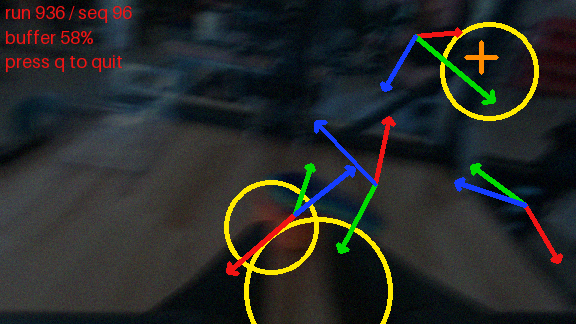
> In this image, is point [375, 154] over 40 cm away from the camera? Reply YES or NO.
YES
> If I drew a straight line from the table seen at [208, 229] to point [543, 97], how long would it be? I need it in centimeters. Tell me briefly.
Estimated: 473.5 cm.
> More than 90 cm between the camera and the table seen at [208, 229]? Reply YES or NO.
NO
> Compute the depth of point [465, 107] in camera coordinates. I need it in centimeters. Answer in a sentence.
That's 75.0 cm.
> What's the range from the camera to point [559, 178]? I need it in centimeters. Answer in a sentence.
The camera is 80.6 cm from point [559, 178].
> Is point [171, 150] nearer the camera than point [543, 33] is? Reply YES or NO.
YES
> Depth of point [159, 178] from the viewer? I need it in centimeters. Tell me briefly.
Roughly 52.9 cm from the viewpoint.
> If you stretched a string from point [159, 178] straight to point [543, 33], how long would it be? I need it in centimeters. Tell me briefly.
Close to 458.9 cm.
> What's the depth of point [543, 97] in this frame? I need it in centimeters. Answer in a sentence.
Point [543, 97] sits about 413.6 cm away.
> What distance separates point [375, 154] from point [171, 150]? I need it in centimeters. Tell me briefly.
About 41.6 cm, straight-line.
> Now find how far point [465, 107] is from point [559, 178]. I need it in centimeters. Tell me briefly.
About 27.2 cm, straight-line.
